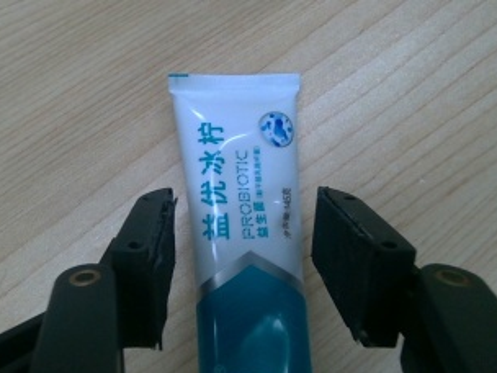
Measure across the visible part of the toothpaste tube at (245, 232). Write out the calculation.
Physical size ≈ 3.4 cm
Opposite edges: (192, 235), (300, 230)
Size in pixels = √((300 − 192)² + (235 − 230)²) = 108 px
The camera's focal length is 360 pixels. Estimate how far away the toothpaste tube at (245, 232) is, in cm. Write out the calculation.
Depth = focal length × physical size / size in pixels = 360 × 3.4 / 108 = 11.3 cm
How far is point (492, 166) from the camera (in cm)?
12.1
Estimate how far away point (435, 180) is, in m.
0.122
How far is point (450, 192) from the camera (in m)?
0.121
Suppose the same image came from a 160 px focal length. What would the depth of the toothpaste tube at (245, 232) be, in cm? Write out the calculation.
Depth = focal length × physical size / size in pixels = 160 × 3.4 / 108 = 5.0 cm
